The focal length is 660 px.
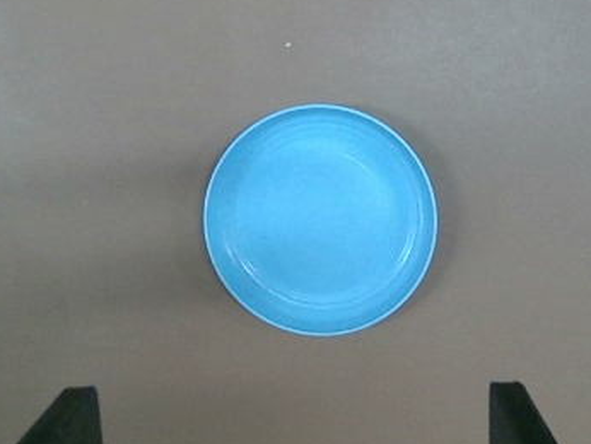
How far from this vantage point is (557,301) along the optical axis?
1.879 feet

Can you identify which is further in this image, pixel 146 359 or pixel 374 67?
pixel 146 359

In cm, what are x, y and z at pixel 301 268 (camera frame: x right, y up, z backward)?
(0.6, -4.0, -58.7)

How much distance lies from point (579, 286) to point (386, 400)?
0.653 ft

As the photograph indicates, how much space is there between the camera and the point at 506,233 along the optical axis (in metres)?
0.568

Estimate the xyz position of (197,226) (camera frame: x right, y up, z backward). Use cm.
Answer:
(-8.7, -0.3, -60.2)

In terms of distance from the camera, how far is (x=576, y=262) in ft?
1.852

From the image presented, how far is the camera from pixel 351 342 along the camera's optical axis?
0.603 metres

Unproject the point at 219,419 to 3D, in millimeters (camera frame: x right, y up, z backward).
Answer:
(-69, -179, -633)

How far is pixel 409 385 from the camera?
60.4 centimetres

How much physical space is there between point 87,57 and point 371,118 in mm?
258

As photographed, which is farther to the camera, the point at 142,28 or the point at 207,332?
the point at 207,332

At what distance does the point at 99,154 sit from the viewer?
1.974ft

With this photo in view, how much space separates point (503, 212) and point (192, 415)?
13.32 inches

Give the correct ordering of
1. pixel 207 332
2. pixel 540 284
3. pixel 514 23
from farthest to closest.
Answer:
1. pixel 207 332
2. pixel 540 284
3. pixel 514 23

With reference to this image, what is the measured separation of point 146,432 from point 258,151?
28.7 centimetres

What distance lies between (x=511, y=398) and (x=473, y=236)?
447mm

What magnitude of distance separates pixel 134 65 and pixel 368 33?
0.208 metres

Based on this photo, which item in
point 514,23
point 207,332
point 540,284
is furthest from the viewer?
point 207,332

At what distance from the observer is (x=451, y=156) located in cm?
56.1

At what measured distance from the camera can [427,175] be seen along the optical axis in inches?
21.60

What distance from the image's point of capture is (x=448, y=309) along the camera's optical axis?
58.6 centimetres

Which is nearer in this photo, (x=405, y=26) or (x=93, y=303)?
(x=405, y=26)
